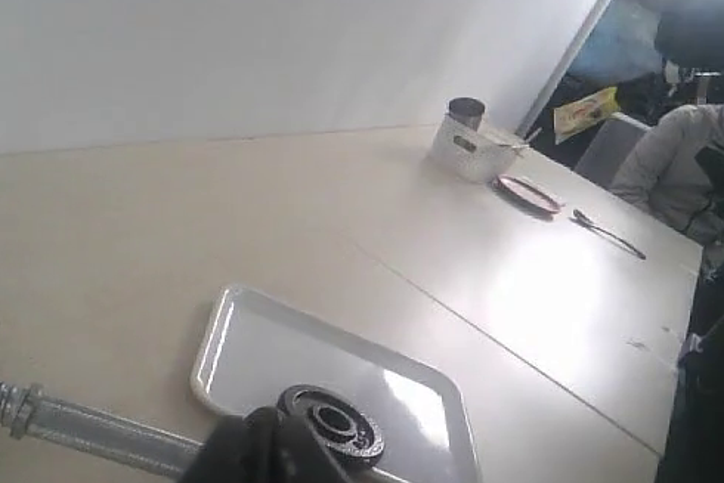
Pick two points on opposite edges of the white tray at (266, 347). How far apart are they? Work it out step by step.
Real span ~ 25.7 cm
Opposite edges: (205, 338), (474, 450)
Span in pixels = sqrt((474 - 205)**2 + (450 - 338)**2) = 291 px
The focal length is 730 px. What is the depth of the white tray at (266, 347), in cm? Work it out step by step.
Depth = focal length * real span / span in pixels = 730 * 25.7 / 291 = 64.5 cm
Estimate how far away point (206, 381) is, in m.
0.58
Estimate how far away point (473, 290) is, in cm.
96.1
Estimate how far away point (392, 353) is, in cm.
71.9
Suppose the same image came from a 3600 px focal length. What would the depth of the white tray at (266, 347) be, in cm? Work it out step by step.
Depth = focal length * real span / span in pixels = 3600 * 25.7 / 291 = 317.9 cm
